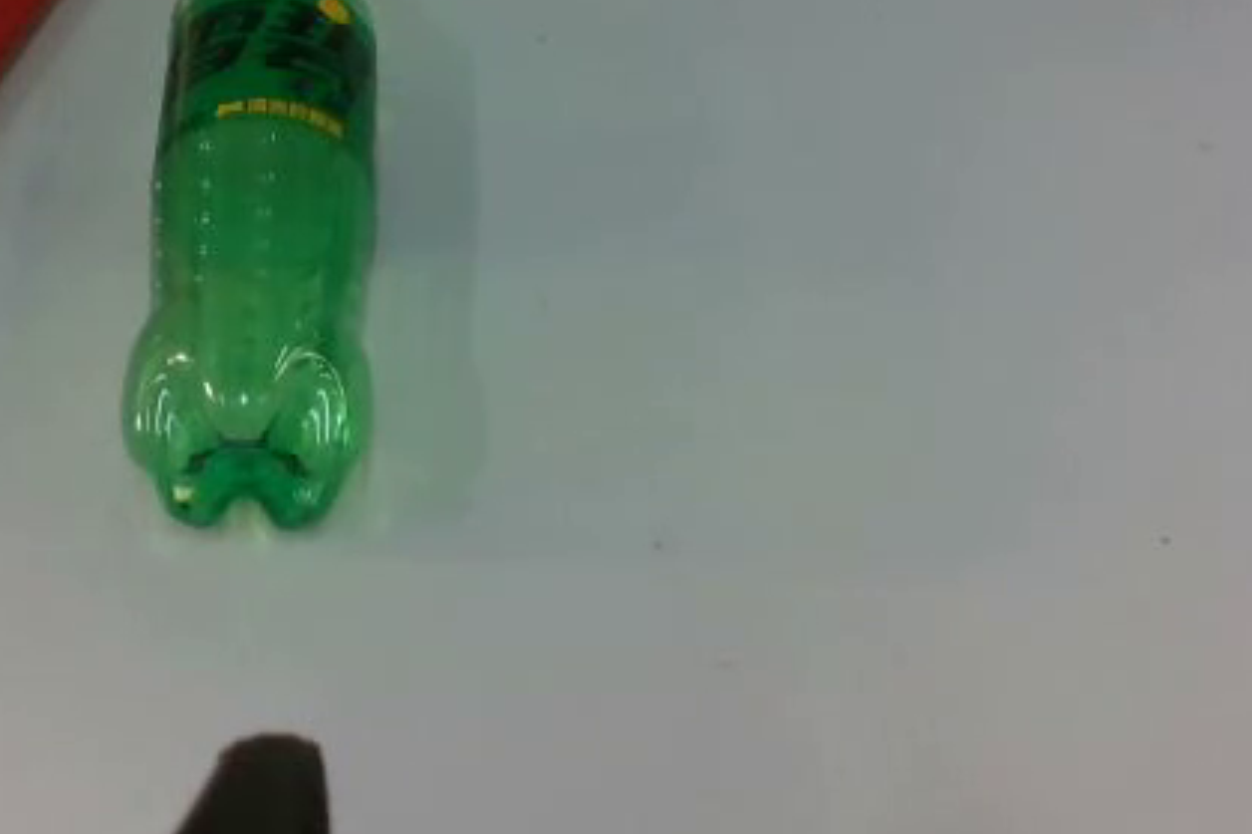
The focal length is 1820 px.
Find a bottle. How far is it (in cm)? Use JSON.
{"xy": [246, 387], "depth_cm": 44.1}
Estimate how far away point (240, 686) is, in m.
0.44
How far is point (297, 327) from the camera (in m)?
0.45
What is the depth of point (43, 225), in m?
0.54
